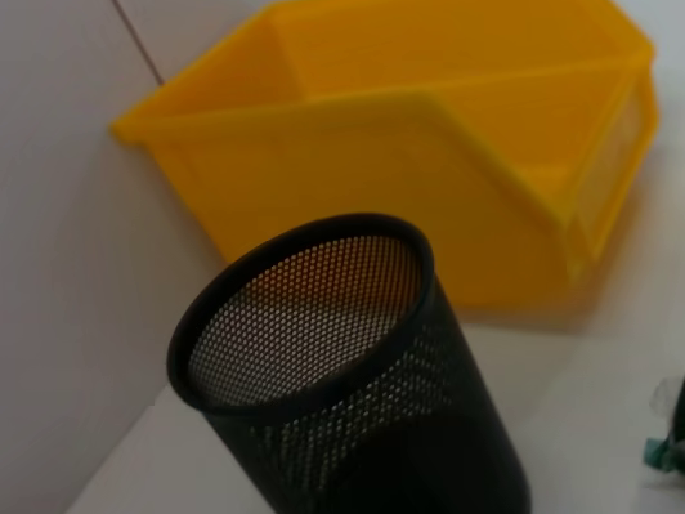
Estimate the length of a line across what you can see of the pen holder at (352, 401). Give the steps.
True span ~ 7.3 cm
Opposite edges: (232, 454), (470, 354)
Apparent span = sqrt((470 - 232)**2 + (454 - 354)**2) = 258 px
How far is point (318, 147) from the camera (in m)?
0.32
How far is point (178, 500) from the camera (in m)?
0.32
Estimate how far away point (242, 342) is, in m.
0.25
